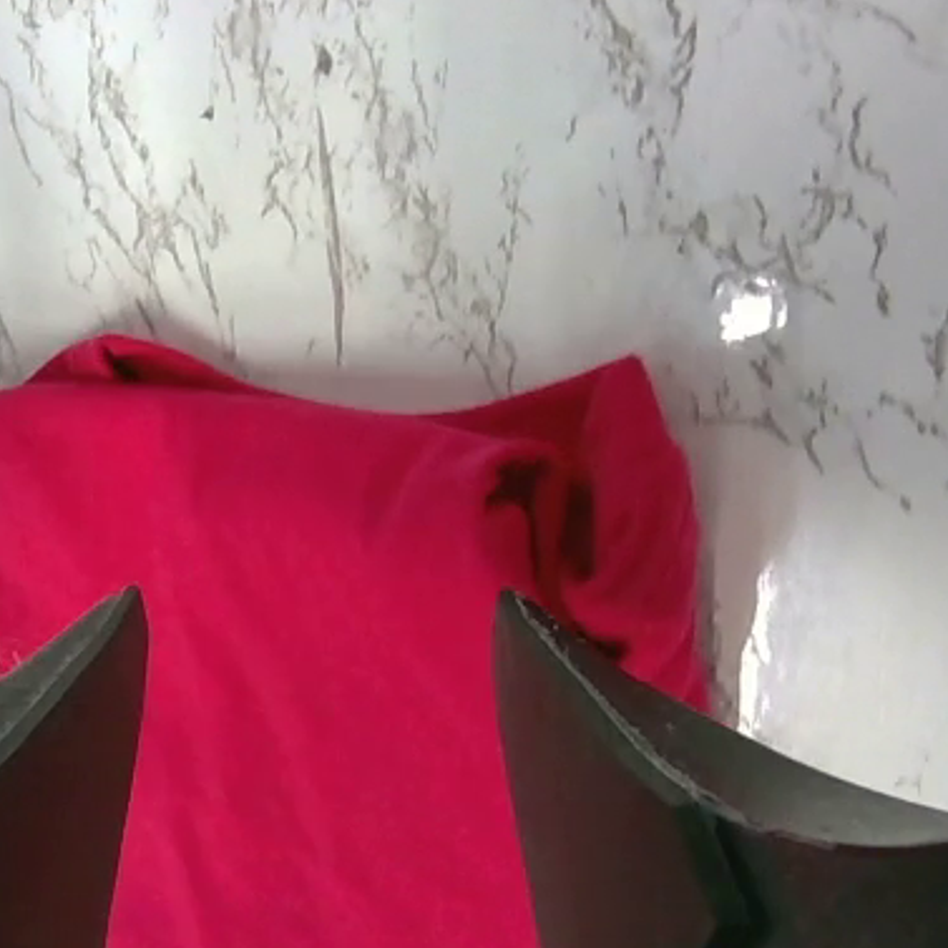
- What is the fingertip distance to the cloth at (325, 926)?
- 125 millimeters
